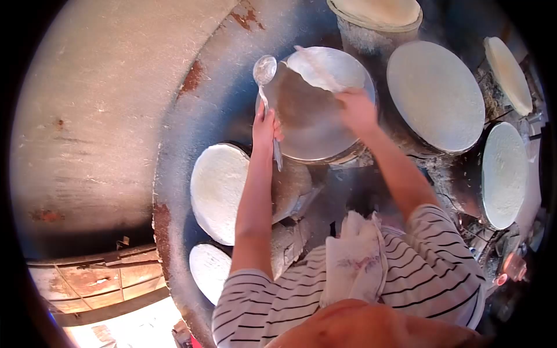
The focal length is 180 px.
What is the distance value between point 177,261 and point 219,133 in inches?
28.59

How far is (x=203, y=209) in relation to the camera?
0.665 meters

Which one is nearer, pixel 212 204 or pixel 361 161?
pixel 212 204

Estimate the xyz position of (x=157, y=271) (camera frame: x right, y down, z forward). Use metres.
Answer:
(-1.051, 0.872, 1.042)

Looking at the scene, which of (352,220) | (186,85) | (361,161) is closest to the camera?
(352,220)

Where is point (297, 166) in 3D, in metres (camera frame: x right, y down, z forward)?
(0.077, -0.010, 0.872)

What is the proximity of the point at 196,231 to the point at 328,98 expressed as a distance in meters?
0.923

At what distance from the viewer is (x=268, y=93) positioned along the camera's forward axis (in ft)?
1.801

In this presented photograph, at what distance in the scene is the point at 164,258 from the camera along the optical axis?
2.193 feet

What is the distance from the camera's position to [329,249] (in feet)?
0.767

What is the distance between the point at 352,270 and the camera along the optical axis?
0.591 feet

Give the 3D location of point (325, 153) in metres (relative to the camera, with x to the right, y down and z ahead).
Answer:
(0.118, -0.039, 0.472)

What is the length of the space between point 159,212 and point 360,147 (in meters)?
0.849

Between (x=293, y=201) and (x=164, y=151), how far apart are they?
0.601 m

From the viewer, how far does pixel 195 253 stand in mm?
685

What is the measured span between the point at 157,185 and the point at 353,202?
1.202 m

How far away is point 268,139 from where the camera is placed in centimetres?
40.8

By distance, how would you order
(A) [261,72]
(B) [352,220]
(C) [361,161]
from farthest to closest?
(C) [361,161] > (A) [261,72] > (B) [352,220]

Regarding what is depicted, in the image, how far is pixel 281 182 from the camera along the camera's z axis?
66.0 centimetres

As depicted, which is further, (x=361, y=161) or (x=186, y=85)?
(x=361, y=161)

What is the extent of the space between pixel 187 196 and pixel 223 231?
0.337 metres

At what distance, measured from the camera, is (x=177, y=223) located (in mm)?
762

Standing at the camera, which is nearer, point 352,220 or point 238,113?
point 352,220
